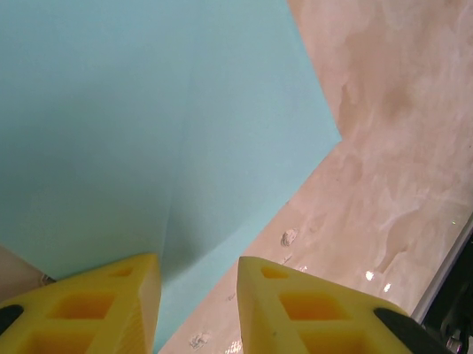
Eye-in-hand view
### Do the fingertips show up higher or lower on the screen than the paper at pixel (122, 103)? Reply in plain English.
The fingertips are lower in the picture.

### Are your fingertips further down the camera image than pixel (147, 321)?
No.

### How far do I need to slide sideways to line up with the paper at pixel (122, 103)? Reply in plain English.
My estimate is 1.7 centimeters left.

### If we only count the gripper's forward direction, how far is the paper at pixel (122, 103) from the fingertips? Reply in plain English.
0.7 centimeters more.

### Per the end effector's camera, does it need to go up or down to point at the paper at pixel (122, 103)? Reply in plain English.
The gripper should go up.

